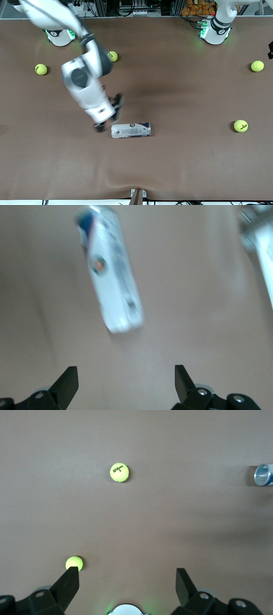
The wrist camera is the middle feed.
Seen from the hand camera, aiming at the can at <111, 269> calls for a shift up.
Ignoring sideways offset, the can at <111, 269> is ahead of the fingertips along the approach axis by 14 centimetres.
Measured sideways from the fingers, the position of the can at <111, 269> is 3 centimetres to the left.
